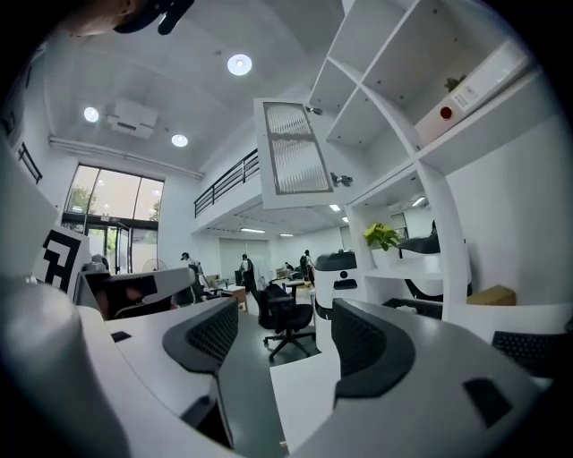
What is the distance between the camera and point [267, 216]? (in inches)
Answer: Maybe 182.8 in.
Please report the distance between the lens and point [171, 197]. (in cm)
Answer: It's roughly 414.9 cm from the lens.
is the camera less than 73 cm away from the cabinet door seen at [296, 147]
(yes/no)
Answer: Yes.
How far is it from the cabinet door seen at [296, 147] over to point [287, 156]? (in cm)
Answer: 6.8 cm or so.
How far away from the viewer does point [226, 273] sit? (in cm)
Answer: Point [226, 273] sits about 540.1 cm away.
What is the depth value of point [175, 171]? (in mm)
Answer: It's 4331 mm away.
